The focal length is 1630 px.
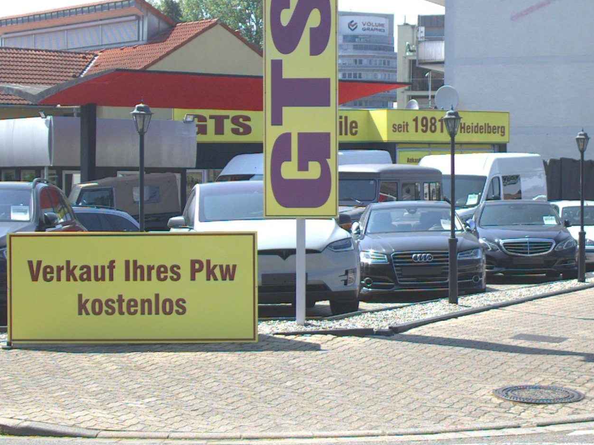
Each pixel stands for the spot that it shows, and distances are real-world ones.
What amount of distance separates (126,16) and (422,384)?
4887 centimetres

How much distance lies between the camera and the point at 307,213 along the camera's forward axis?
53.3 ft

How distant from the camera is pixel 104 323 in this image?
15567 millimetres

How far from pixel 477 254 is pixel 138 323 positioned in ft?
27.2

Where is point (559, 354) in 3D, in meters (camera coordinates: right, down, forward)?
(2.37, 1.18, 14.72)

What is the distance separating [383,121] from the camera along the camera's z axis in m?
50.0

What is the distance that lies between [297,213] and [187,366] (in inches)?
97.7

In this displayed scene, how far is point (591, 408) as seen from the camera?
40.5 feet

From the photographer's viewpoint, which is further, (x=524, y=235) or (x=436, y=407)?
(x=524, y=235)

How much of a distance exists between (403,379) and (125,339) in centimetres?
312

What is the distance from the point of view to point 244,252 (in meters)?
15.5

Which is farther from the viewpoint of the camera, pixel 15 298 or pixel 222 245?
pixel 15 298

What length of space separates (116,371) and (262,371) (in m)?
1.27

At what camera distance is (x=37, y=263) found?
614 inches

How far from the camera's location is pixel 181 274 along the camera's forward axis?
1549cm

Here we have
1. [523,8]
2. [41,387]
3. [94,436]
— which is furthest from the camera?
[523,8]

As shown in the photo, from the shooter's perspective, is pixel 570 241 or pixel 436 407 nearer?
pixel 436 407

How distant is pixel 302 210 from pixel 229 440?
5.05 meters

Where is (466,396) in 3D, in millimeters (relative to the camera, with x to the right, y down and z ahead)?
(1345, 1373, 12981)

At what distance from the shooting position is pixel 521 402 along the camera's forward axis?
12544 millimetres

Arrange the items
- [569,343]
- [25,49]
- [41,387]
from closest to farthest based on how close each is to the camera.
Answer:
[41,387]
[569,343]
[25,49]

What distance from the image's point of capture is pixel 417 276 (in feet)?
74.9

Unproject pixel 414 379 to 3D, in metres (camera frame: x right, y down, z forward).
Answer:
(0.98, 1.31, 13.68)
